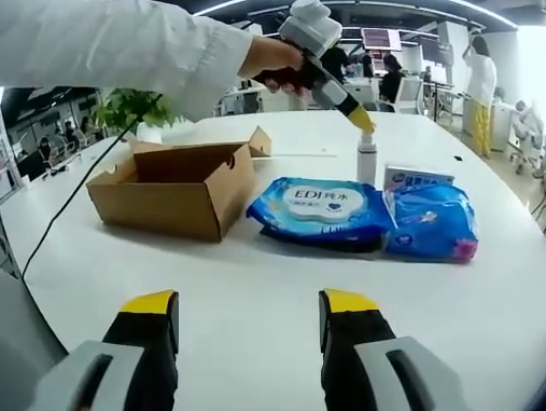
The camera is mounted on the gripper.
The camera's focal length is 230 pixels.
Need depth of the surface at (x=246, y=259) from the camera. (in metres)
around 0.272 metres
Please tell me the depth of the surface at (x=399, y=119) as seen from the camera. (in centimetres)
around 80.1 centimetres
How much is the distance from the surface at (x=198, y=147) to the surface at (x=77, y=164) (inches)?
around 42.7 inches
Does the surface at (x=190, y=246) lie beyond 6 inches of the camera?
yes
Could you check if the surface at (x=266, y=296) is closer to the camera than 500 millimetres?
yes
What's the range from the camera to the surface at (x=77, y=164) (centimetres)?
around 91.0 centimetres
